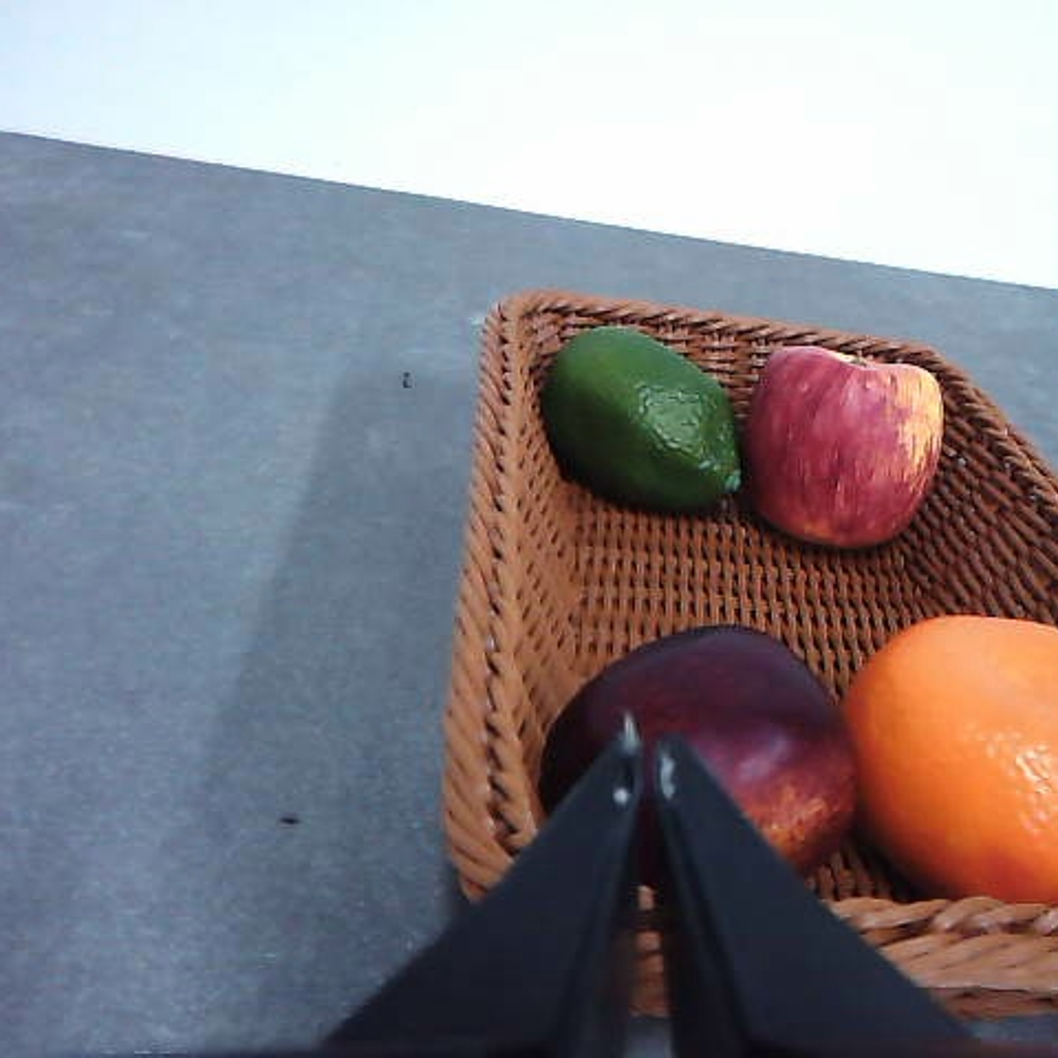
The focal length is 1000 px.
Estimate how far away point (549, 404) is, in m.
0.37
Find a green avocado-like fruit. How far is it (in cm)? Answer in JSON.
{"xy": [638, 415], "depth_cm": 34.8}
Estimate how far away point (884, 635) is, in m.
0.34
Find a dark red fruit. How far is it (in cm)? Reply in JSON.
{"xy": [721, 726], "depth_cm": 20.4}
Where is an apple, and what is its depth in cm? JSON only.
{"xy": [845, 444], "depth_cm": 33.8}
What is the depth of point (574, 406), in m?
0.36
